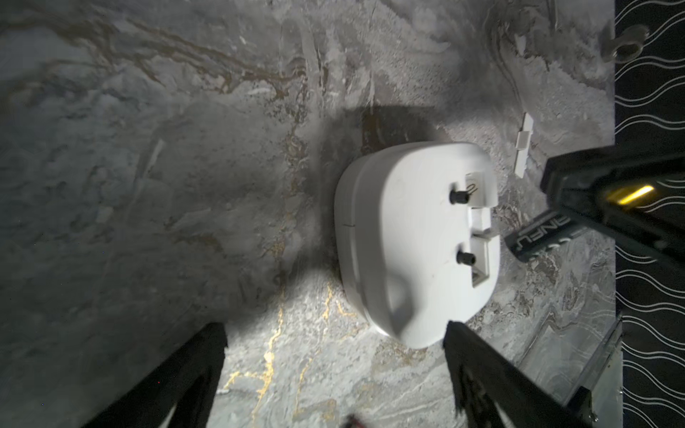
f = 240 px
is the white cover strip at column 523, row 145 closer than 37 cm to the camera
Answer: yes
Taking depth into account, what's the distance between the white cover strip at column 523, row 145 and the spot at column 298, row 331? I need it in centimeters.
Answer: 24.5
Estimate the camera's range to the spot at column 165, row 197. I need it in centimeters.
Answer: 9.0
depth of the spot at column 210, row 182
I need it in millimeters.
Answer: 97
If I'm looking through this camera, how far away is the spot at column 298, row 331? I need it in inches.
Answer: 4.7
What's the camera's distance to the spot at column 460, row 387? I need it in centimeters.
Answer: 8.6
